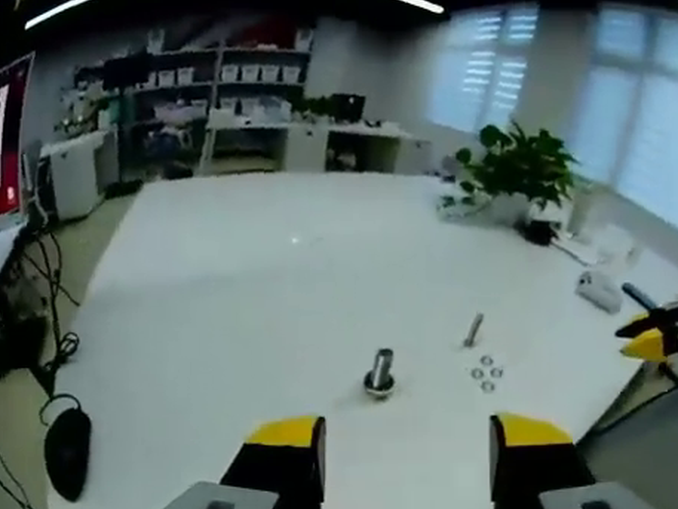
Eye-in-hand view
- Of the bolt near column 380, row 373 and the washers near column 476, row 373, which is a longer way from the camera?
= washers
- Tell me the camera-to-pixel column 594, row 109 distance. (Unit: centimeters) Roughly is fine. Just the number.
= 185
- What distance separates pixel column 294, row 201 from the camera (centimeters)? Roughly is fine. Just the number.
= 91
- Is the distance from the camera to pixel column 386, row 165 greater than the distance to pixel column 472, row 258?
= Yes
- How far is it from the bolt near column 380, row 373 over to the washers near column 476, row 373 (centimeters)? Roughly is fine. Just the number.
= 15
